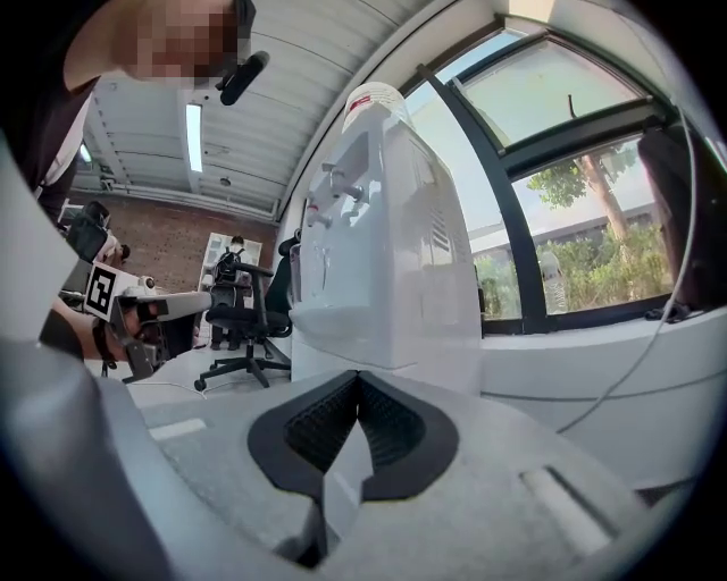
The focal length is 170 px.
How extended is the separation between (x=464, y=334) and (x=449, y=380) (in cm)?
8.1

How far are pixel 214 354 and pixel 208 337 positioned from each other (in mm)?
1066

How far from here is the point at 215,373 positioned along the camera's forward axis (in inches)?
29.72

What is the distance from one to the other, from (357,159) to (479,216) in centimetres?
62.6

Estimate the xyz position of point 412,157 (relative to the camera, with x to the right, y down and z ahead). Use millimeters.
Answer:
(88, -222, 239)

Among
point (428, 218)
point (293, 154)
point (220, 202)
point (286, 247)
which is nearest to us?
point (428, 218)

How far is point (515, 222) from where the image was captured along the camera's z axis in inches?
16.80

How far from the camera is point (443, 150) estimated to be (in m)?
0.76

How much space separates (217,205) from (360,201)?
13.123 feet

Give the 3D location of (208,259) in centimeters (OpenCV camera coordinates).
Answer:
(-277.5, -54.7, 250.4)

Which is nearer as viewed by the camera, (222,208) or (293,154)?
(293,154)

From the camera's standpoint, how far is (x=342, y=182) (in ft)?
0.82

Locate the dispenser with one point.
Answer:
[386, 261]

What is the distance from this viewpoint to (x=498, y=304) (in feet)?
1.94

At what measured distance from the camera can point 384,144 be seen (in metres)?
0.20

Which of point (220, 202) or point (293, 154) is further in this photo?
point (220, 202)

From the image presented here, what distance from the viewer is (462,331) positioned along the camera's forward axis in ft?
0.80

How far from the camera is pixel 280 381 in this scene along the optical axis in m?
1.01
